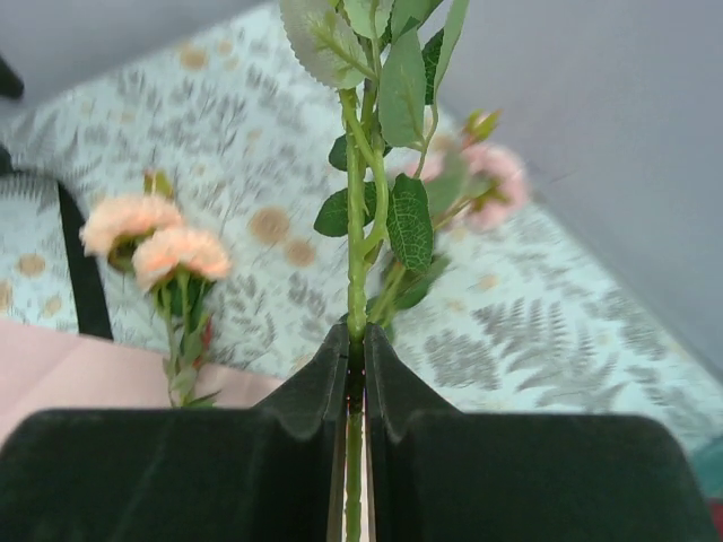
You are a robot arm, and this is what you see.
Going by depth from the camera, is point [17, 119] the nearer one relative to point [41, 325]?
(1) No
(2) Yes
(1)
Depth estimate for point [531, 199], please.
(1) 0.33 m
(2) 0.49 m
(2)
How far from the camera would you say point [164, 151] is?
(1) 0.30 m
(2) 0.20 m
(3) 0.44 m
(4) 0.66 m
(3)
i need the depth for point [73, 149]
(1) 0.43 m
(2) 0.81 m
(1)
